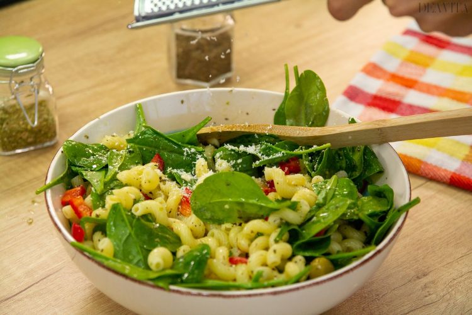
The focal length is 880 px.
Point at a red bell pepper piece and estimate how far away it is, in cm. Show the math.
Position in the image: (185, 203)
Endpoints: (185, 216), (187, 187)
Span in pixels = sqrt((187 - 185)^2 + (216 - 187)^2) = 29 px
Actual span ≈ 2.1 cm
Distance = focal length * actual span / span in pixels = 880 * 2.1 / 29 = 63.7 cm
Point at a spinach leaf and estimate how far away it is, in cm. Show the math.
Position in the image: (124, 266)
Endpoints: (70, 243), (181, 273)
Span in pixels = sqrt((181 - 70)^2 + (273 - 243)^2) = 115 px
Actual span ≈ 7.0 cm
Distance = focal length * actual span / span in pixels = 880 * 7.0 / 115 = 53.6 cm
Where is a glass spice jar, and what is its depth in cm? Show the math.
Position in the image: (202, 50)
Endpoints: (186, 84), (219, 14)
Span in pixels = sqrt((219 - 186)^2 + (84 - 14)^2) = 77 px
Actual span ≈ 7.6 cm
Distance = focal length * actual span / span in pixels = 880 * 7.6 / 77 = 86.9 cm
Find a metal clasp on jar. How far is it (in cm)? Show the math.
Position in the image: (30, 84)
Endpoints: (28, 64), (28, 123)
Span in pixels = 123 - 64 = 59 px
Actual span ≈ 5.1 cm
Distance = focal length * actual span / span in pixels = 880 * 5.1 / 59 = 76.1 cm
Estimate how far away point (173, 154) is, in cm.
66.4
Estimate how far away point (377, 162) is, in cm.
64.1
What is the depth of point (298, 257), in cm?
55.6
